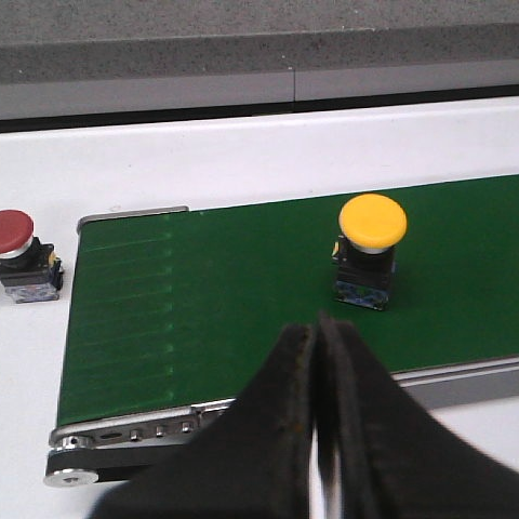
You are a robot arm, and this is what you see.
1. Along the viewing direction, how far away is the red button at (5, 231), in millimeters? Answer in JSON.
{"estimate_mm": 374}
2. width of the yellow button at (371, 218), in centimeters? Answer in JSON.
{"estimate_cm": 3.9}
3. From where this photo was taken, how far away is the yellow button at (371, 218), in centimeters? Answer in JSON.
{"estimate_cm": 30.1}
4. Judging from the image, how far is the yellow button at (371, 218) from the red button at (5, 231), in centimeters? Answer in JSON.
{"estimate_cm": 25.9}
